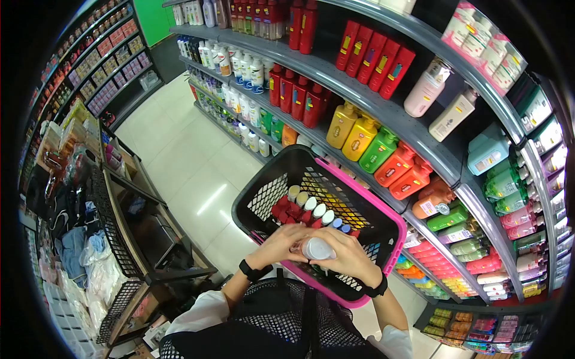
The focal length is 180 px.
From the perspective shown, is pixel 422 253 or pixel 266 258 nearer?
pixel 266 258

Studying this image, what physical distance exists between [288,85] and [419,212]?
79.8cm

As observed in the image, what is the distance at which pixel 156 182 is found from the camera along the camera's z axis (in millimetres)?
1764

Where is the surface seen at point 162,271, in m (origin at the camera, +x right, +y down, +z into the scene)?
(-1.029, 0.649, 0.981)

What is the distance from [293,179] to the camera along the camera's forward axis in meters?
0.838

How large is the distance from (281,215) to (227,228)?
844mm

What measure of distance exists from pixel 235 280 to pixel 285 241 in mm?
156

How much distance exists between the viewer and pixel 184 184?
1.765 metres

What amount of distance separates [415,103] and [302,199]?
2.012ft

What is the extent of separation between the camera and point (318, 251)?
34.7 cm

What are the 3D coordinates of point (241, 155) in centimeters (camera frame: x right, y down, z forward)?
(-68.3, -35.8, 209.7)

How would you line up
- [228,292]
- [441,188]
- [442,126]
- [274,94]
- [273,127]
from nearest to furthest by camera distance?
[228,292], [442,126], [441,188], [274,94], [273,127]

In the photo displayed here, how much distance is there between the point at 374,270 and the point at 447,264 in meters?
0.879

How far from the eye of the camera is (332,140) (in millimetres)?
774

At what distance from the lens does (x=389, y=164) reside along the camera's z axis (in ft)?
2.075

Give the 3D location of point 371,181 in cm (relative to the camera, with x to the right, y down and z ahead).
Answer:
(33.0, -1.8, 78.8)

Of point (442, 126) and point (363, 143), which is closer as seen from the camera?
point (442, 126)

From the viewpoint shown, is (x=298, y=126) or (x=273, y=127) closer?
(x=298, y=126)

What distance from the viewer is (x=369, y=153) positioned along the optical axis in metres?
0.674

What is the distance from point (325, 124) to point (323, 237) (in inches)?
25.12

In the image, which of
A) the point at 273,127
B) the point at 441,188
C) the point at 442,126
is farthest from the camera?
the point at 273,127

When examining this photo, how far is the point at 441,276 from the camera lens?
2.708ft

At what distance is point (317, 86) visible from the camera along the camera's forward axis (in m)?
0.643
